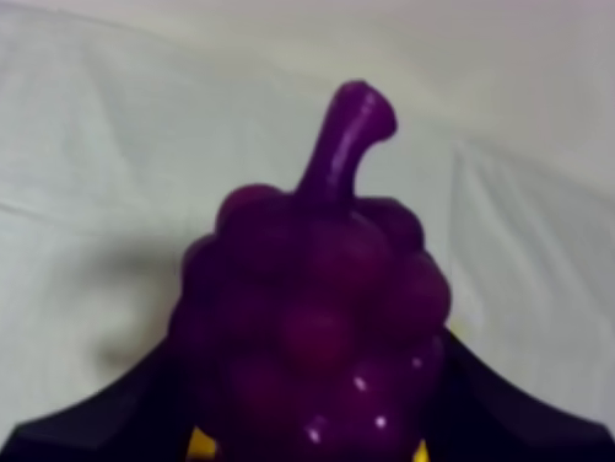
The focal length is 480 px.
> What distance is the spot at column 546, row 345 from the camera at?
0.427m
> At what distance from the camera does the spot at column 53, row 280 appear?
0.320m
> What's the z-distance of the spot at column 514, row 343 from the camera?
0.416m
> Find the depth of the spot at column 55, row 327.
0.312m
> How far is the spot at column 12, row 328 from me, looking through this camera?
0.301m
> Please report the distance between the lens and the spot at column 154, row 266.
0.346m
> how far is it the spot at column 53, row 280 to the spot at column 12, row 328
0.049m
